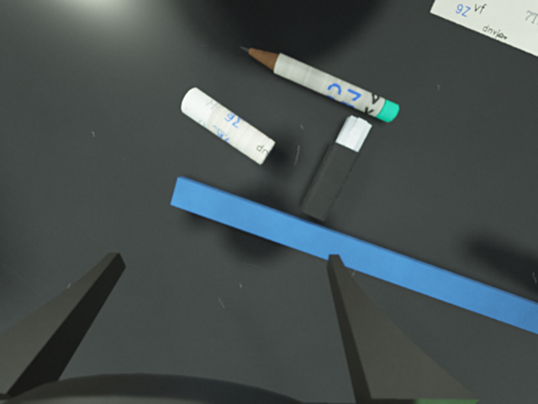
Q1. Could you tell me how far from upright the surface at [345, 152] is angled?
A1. approx. 89°

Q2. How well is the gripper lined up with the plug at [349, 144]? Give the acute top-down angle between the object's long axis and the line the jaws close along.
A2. approx. 66°

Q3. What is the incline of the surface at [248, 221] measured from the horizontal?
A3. approx. 0°

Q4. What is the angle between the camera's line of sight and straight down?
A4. approx. 12°

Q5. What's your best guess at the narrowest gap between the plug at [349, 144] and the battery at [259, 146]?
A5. approx. 1.1 inches

